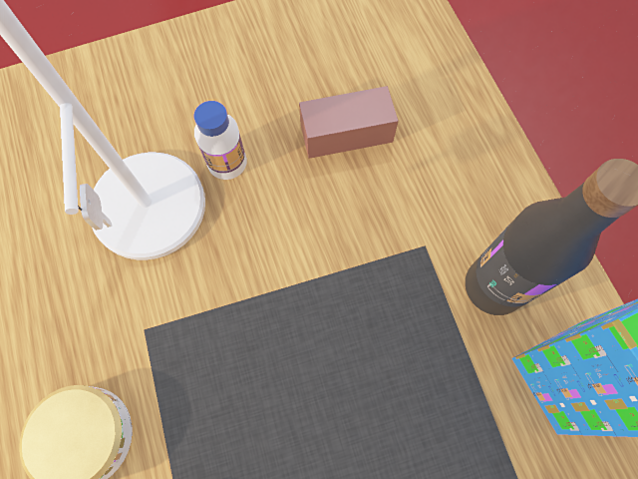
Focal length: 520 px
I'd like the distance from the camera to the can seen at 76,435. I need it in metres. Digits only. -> 0.436
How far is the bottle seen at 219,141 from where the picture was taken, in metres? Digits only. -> 0.489
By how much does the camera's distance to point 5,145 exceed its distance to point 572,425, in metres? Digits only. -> 0.138
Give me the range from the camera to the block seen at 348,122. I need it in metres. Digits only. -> 0.528
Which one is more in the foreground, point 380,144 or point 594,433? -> point 594,433
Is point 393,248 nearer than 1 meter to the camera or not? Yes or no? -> yes
